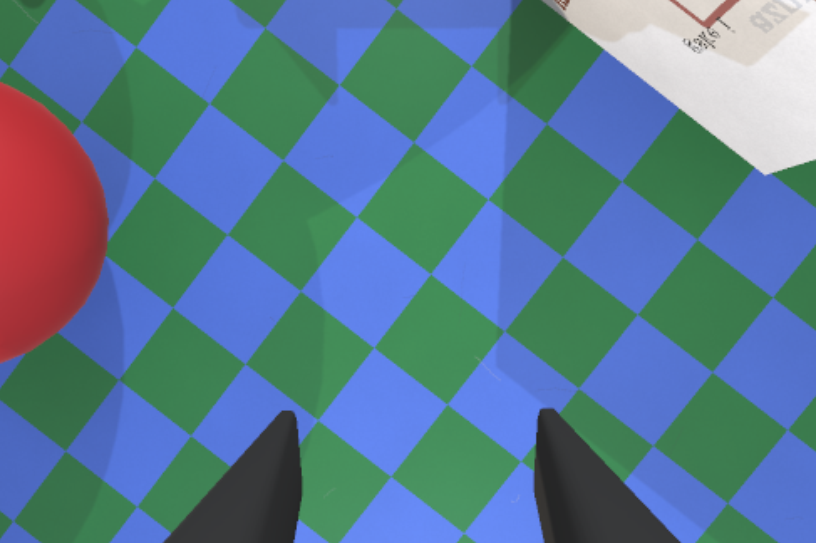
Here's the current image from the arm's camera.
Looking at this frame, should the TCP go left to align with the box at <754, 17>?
no
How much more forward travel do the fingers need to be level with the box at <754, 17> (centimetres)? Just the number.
5.1
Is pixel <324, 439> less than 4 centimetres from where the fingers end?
no
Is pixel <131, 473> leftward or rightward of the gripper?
left
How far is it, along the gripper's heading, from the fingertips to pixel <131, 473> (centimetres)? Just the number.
7.2
